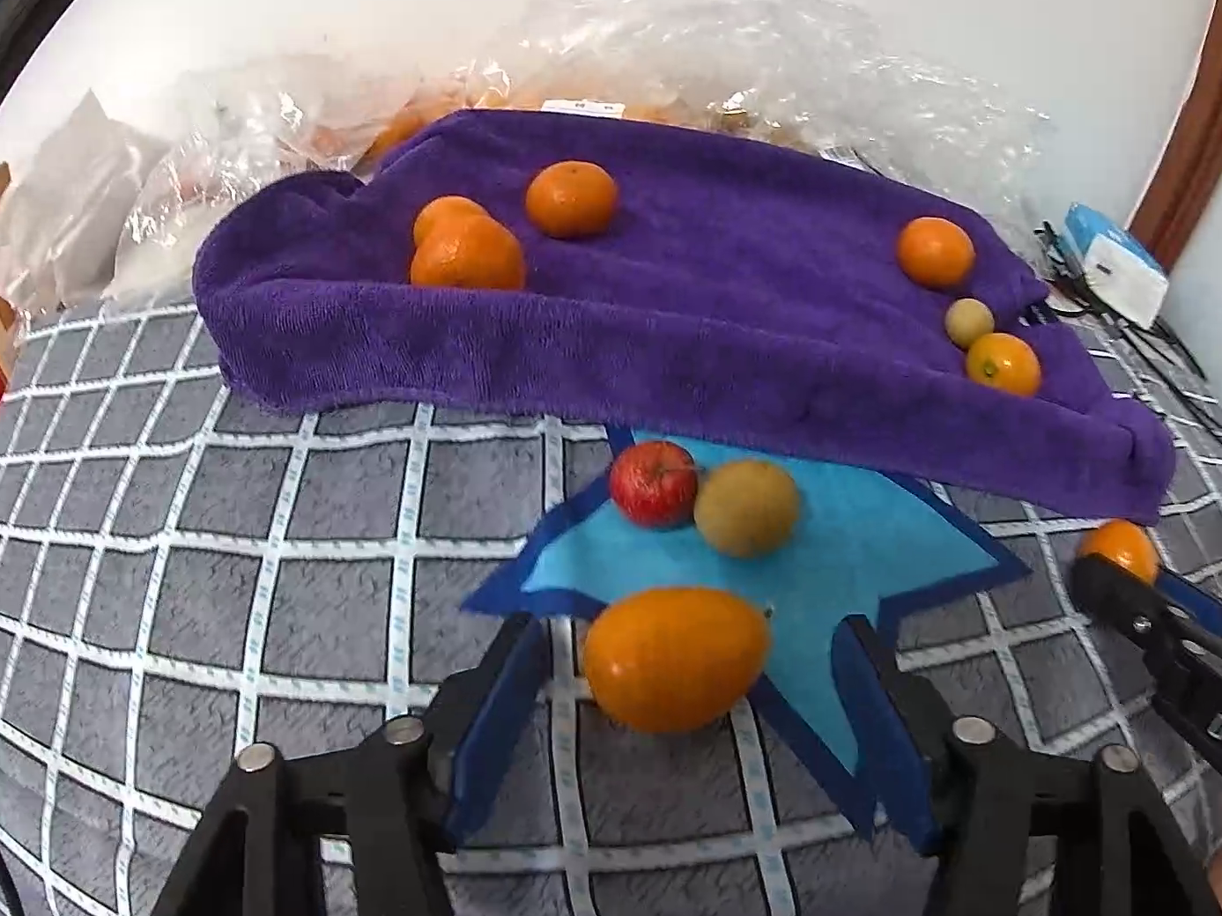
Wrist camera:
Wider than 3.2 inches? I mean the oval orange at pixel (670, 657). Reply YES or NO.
NO
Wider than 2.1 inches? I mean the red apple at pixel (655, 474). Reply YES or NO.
NO
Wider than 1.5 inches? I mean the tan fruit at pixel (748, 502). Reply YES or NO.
NO
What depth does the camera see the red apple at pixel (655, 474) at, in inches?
5.3 inches
